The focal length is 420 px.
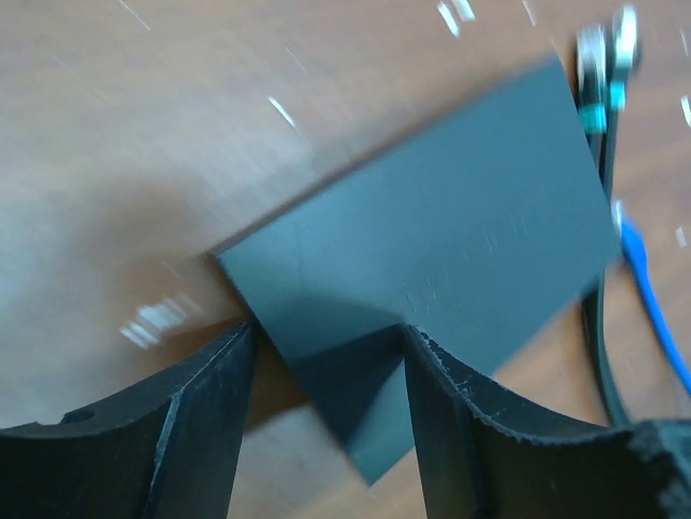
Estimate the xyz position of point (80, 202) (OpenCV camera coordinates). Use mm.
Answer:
(-85, -19, 130)

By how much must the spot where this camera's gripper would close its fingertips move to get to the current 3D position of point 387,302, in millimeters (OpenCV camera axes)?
(20, -10, 1)

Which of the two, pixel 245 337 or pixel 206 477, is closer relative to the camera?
pixel 206 477

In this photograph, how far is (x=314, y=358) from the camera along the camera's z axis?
0.14 m

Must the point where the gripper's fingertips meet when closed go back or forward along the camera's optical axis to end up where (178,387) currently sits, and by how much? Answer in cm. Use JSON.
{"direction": "back", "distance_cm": 6.1}

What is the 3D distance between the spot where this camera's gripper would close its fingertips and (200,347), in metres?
0.05

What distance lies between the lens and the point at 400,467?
187 millimetres

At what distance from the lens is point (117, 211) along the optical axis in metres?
0.14

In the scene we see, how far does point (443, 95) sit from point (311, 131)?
2.51 inches

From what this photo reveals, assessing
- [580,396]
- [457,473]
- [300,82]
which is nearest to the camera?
[457,473]

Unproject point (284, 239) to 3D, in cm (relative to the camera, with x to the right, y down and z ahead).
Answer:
(-2.1, -0.7, 13.2)

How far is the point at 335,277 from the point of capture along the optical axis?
0.14 m

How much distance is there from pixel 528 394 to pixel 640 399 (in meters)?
0.10

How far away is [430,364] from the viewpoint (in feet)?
0.34

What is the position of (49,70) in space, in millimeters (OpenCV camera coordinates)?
(-91, -57, 125)

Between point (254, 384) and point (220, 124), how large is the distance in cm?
9.5

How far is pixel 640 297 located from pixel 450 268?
0.17m

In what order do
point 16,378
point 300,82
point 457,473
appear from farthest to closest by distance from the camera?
point 300,82, point 16,378, point 457,473

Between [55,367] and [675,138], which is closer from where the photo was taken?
[55,367]

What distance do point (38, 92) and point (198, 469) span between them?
11.8cm

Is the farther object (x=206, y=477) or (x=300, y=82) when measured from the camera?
(x=300, y=82)

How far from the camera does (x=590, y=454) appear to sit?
0.04m

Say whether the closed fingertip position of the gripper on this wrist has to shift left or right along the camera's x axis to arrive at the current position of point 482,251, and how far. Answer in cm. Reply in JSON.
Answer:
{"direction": "right", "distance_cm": 5.9}

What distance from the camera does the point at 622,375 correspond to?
0.25 m

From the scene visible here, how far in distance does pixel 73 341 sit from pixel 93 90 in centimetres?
7.9

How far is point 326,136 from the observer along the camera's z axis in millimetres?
162

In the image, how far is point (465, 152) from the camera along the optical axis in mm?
156
